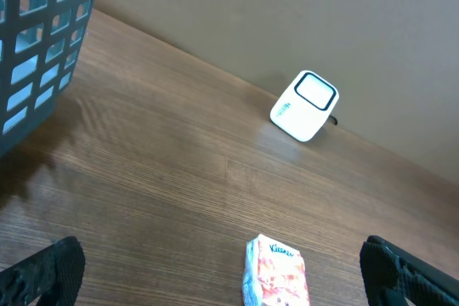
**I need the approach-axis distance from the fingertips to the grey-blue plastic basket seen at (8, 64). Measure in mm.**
88

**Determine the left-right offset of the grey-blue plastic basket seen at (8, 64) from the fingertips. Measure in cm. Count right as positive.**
-12.1

